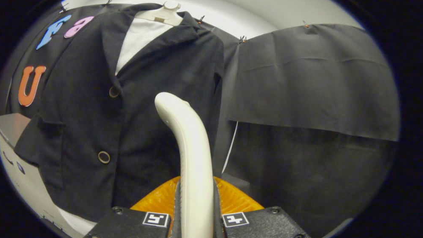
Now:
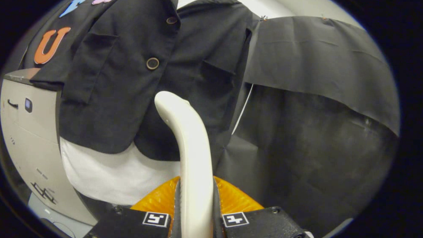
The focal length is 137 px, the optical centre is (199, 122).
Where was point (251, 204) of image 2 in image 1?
on the gripper
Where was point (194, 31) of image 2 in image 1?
[139, 100]
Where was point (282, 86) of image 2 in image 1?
[268, 121]
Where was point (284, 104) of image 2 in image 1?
[272, 141]
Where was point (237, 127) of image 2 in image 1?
[226, 167]
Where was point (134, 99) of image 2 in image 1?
[97, 188]
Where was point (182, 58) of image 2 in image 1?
[130, 142]
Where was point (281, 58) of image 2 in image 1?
[264, 88]
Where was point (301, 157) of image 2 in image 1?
[295, 192]
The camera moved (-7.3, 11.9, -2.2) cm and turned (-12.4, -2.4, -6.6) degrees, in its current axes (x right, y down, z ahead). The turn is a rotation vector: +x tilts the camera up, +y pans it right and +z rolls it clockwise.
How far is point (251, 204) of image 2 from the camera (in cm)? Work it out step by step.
In image 1: it moves with the camera, so can't triangulate
Depth by eye ≈ 7.5 cm
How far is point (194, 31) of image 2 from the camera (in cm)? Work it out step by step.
In image 1: (139, 100)
Lens distortion: too large to triangulate
Depth by eye ≈ 22.3 cm
